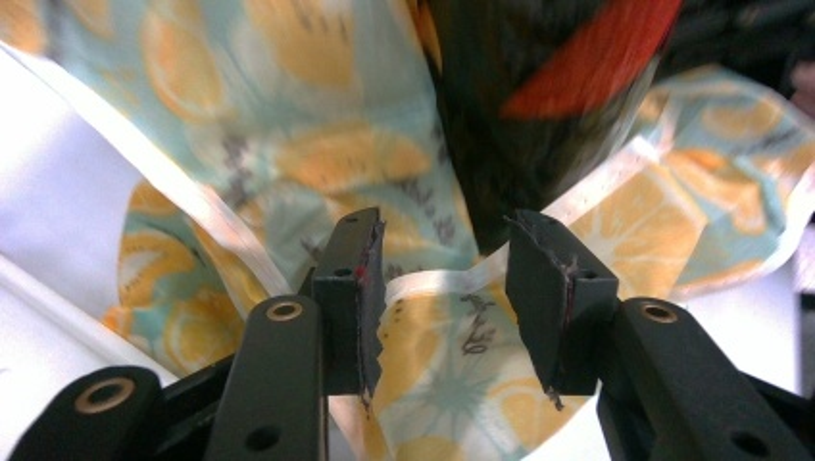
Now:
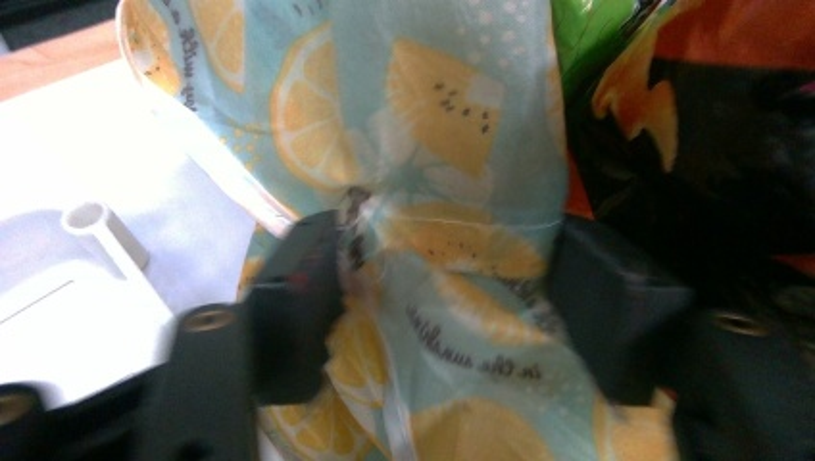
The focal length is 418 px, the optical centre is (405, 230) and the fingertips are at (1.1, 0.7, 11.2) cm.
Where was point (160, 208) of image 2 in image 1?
[9, 208]
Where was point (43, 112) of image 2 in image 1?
out of view
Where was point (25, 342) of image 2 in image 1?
out of view
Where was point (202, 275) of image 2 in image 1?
[76, 265]
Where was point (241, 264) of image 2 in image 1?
[118, 245]
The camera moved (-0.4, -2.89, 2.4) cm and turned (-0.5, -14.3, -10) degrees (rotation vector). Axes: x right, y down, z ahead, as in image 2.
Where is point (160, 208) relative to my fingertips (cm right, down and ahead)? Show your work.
Match in image 1: (9, 208)
Lens distortion: small
With the camera's turn undone = (9, 208) rotated by (0.5, 14.3, 10) degrees = (179, 159)
Parallax in y = 159 - 208 = -49 px
Pixels from centre = 159 - 230 = -71 px
Depth = (focal length * move down - pixels from centre * move ahead) / parallax = (418 * (-2.89) - (-71) * 2.4) / (-49) = (-1208.02 - (-170.4)) / (-49) = -1037.62 / (-49) = 21.2 cm
Right of the camera = (x - centre x) * depth / focal length = (160 - 405) * 21.2 / 418 = -12.4 cm
Down from the camera = (y - centre y) * depth / focal length = (208 - 230) * 21.2 / 418 = -1.1 cm
Offset = (right, down, depth) - fingertips = (-12.4, -1.1, 21.2) - (1.1, 0.7, 11.2) = (-13.5, -1.8, 10.0) cm
Would the fingertips close on that exact spot? no
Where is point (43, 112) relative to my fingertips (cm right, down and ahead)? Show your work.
Match in image 1: out of view, so can't triangulate
Depth ≈ 24.0 cm
Right of the camera ≈ -21.1 cm
Down from the camera ≈ -6.9 cm
Offset = (right, down, depth) - fingertips = (-21.1, -6.9, 24.0) - (1.1, 0.7, 11.2) = (-22.2, -7.6, 12.8) cm
Would the fingertips close on that exact spot? no
